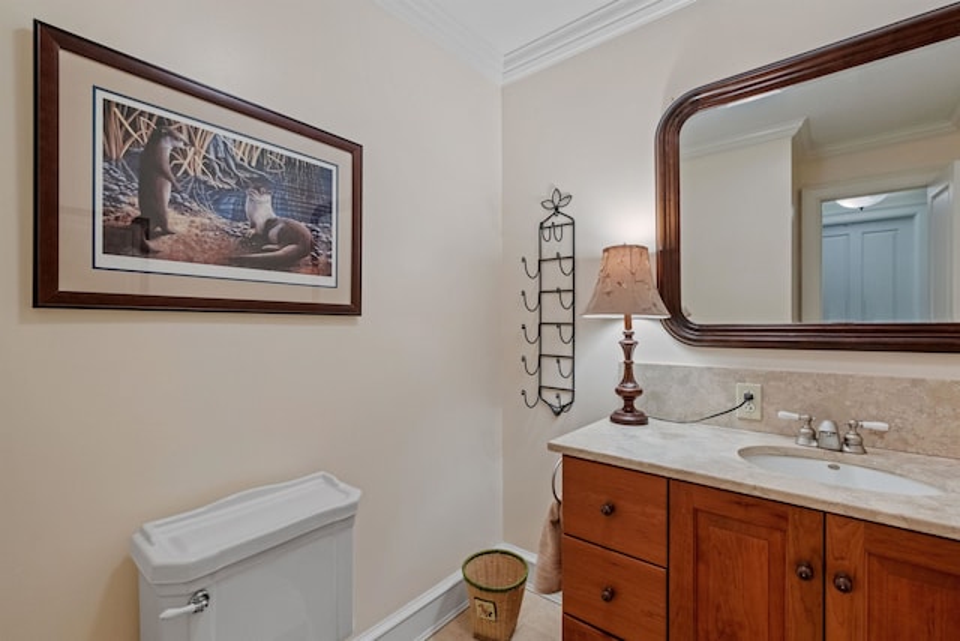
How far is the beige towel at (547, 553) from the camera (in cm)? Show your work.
Endpoints: (552, 500), (552, 594)
Real span: about 33.3 cm
Span in pixels = 594 - 500 = 94 px
Focal length: about 440 px
Depth = focal length * real span / span in pixels = 440 * 33.3 / 94 = 155.9 cm
